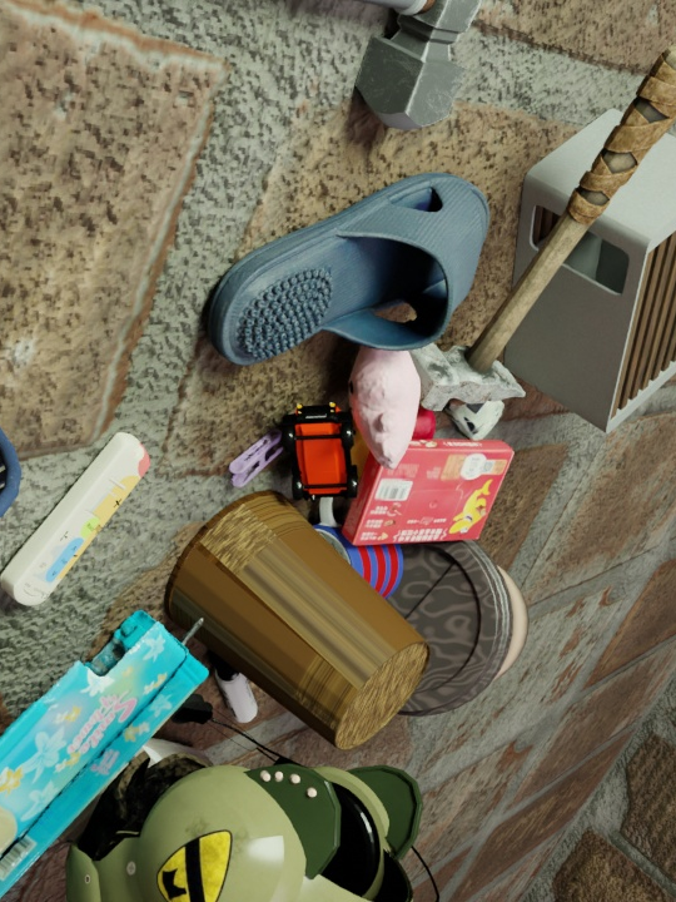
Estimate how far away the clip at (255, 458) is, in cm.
83.5
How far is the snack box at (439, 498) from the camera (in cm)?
92.8
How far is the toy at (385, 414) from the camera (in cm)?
84.3
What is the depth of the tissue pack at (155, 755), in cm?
96.1
